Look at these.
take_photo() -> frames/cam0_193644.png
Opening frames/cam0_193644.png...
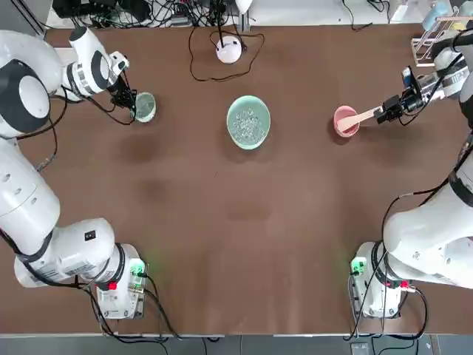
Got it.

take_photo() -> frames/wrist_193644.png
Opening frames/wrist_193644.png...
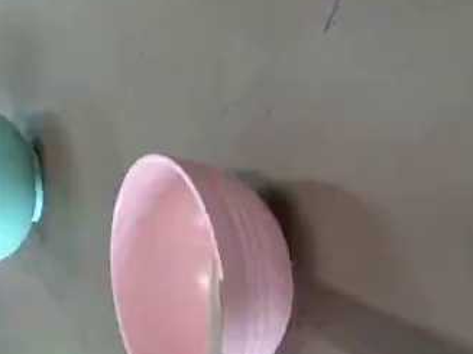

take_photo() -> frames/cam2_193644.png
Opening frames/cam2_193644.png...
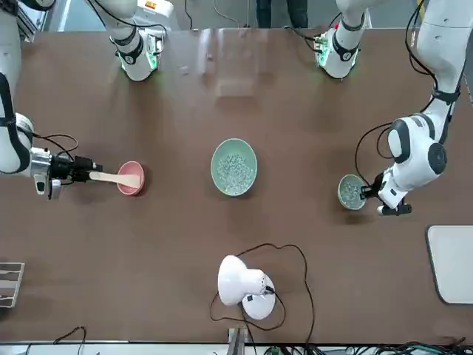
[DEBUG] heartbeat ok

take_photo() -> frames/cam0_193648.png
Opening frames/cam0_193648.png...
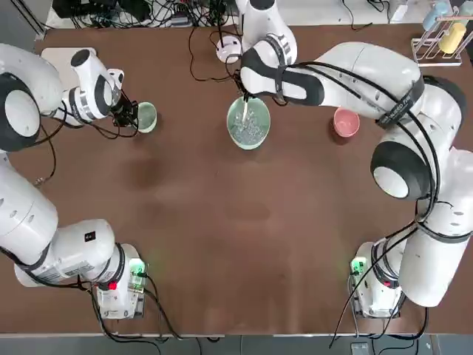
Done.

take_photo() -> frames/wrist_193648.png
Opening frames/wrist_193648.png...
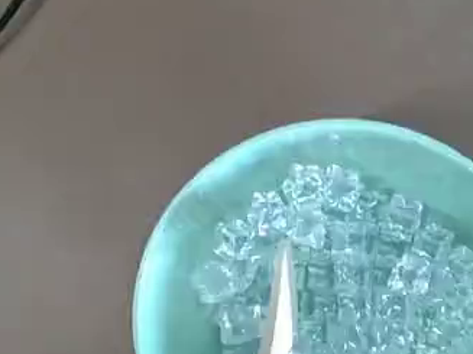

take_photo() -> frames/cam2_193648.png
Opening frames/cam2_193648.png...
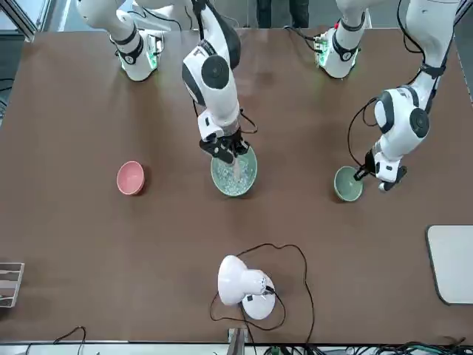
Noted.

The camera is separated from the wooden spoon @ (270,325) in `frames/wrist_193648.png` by one hundred sixty-five millimetres.
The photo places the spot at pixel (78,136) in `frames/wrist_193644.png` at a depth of five hundred thirty-four millimetres.
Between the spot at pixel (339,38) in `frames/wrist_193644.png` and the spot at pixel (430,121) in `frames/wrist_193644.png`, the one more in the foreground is the spot at pixel (430,121) in `frames/wrist_193644.png`.
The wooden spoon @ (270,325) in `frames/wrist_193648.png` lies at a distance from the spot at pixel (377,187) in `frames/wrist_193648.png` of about one hundred fifty-three millimetres.
